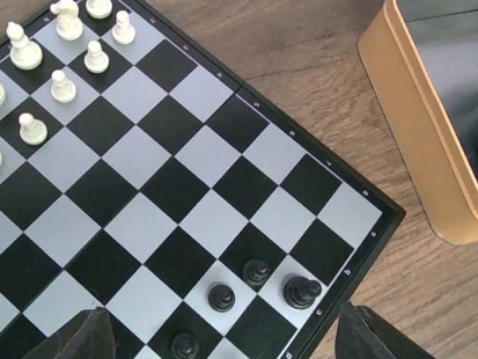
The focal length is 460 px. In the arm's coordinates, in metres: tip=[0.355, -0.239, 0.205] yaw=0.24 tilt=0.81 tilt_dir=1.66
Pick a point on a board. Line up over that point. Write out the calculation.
Board: pixel (171, 190)
Spot straight below the gripper: (181, 340)
Offset right in the picture ≈ -0.008 m
Offset up in the picture ≈ 0.088 m
Picture right, in the arm's axes = (cos(yaw), sin(yaw)) = (cos(0.24), sin(0.24)) = (0.971, 0.238)
Picture up, in the arm's axes = (-sin(yaw), cos(yaw)) = (-0.238, 0.971)
Move = offset right × picture right + offset up × picture up = -0.008 × (0.971, 0.238) + 0.088 × (-0.238, 0.971) = (-0.029, 0.084) m
New position = tip + move = (0.355, -0.239) + (-0.029, 0.084) = (0.326, -0.155) m
Length of the move = √((-0.029)² + 0.084²) = 0.089 m
Lined up already (within 0.02 m)? 0.089 ≥ 0.02, so no
